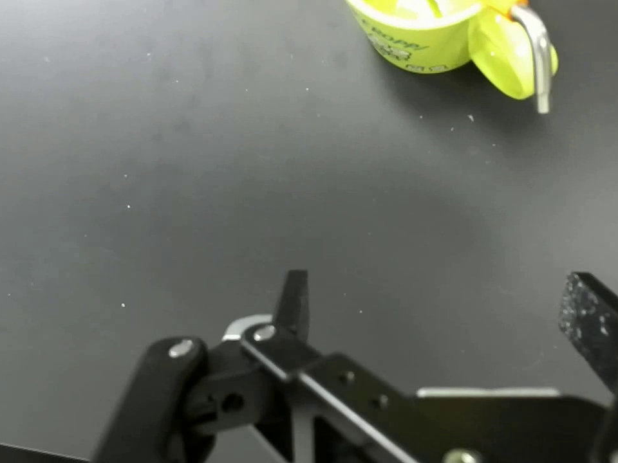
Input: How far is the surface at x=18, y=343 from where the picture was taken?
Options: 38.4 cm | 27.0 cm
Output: 38.4 cm
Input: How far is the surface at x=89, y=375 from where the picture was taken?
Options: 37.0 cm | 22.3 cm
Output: 37.0 cm
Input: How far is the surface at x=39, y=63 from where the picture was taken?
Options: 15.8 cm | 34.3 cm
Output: 34.3 cm
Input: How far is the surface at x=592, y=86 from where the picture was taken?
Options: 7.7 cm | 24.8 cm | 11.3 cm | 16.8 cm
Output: 24.8 cm
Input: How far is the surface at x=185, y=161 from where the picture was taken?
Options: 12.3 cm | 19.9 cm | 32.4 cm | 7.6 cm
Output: 32.4 cm
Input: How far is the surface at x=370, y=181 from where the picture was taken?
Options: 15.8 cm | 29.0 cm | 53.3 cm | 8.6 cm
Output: 29.0 cm
